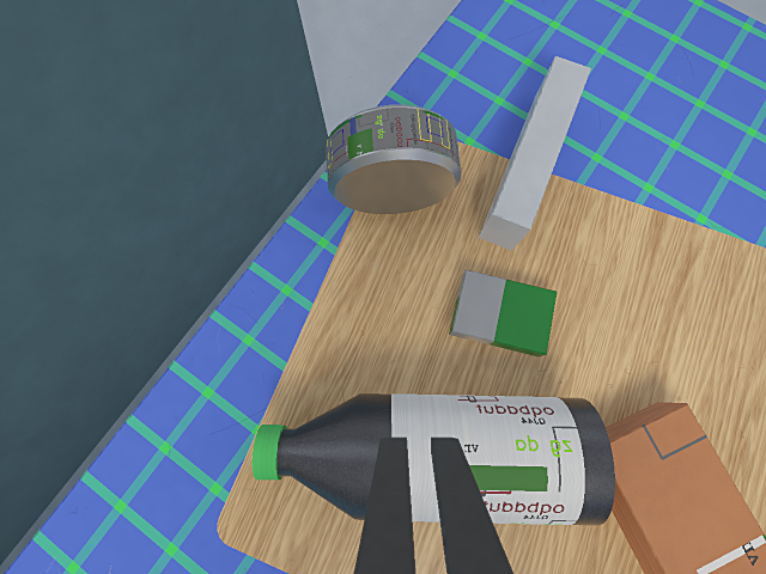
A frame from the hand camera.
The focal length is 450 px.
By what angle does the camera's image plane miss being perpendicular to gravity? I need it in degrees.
13 degrees
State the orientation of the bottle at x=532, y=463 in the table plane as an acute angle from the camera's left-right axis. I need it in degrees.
1 degree
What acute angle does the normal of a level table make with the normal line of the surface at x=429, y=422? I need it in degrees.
36 degrees
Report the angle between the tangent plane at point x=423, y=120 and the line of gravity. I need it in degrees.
66 degrees
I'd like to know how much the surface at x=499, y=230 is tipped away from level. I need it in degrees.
90 degrees
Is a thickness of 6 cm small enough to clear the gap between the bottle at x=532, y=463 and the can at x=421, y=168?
Yep
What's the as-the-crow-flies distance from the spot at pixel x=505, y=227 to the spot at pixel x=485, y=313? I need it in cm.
6 cm
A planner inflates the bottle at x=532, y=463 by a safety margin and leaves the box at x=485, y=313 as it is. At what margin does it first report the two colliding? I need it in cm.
3 cm
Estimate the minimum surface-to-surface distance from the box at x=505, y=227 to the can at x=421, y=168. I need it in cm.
3 cm
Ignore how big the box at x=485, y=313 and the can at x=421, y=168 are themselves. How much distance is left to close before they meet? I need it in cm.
5 cm
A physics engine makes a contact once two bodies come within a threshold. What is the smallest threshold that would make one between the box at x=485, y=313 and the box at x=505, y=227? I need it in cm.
3 cm
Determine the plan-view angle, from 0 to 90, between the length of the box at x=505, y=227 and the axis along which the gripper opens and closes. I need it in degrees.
66 degrees
